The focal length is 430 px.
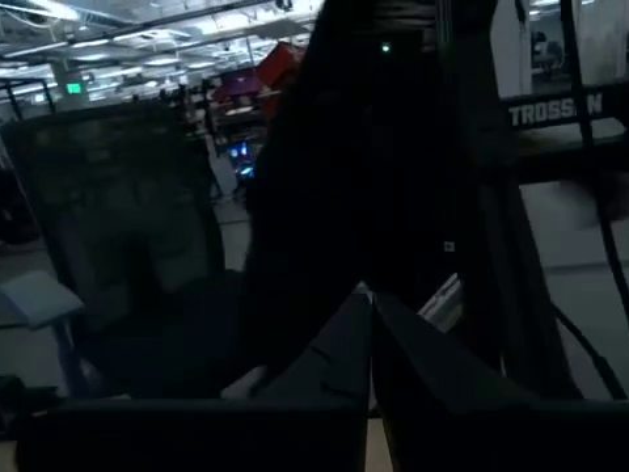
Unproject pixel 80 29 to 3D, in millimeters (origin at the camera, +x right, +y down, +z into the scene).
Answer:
(-2311, -2040, 4283)

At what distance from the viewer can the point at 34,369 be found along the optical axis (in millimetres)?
2364

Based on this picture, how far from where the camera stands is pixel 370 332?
8.3cm

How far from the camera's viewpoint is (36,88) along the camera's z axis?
4.135 metres

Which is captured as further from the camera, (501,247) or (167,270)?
(167,270)

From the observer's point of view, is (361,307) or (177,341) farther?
(177,341)

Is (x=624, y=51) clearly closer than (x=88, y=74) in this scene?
Yes

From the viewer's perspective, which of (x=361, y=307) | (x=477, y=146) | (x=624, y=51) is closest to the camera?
(x=361, y=307)

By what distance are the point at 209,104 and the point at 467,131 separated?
457.3 cm

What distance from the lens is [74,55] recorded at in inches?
170.51

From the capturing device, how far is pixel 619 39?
8.943 ft

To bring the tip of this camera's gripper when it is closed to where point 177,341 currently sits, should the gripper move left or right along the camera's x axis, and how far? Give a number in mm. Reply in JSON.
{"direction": "left", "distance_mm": 269}

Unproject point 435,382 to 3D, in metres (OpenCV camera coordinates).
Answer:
(0.018, 0.022, 0.061)

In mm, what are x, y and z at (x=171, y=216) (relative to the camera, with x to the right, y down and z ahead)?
(-341, -45, 1027)

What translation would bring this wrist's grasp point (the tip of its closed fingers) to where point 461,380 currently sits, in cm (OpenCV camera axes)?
(0.7, 0.1, -4.7)

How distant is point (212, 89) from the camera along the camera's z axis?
441.3cm

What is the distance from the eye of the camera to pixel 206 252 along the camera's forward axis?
1.070m

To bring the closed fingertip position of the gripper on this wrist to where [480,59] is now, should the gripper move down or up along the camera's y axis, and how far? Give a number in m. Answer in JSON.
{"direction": "up", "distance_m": 0.107}

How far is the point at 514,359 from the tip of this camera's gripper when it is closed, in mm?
95

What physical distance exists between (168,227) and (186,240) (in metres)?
0.053

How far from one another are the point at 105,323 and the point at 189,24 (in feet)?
14.303

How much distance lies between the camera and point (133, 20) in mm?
4353

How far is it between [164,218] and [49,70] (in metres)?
4.299

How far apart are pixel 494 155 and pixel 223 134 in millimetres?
4457

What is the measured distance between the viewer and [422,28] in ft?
0.799

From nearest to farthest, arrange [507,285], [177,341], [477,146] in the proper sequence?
1. [507,285]
2. [477,146]
3. [177,341]
